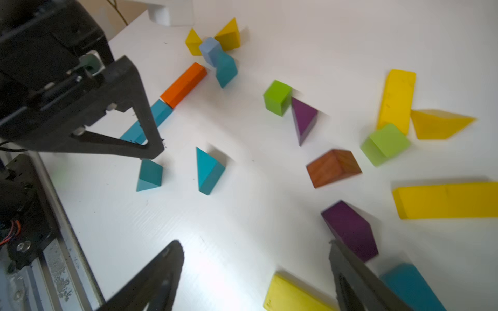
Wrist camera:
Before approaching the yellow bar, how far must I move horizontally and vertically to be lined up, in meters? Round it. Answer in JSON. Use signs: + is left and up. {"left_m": -0.04, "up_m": -0.10}
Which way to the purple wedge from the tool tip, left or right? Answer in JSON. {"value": "right"}
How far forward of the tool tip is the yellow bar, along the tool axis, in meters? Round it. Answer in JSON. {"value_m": 0.03}
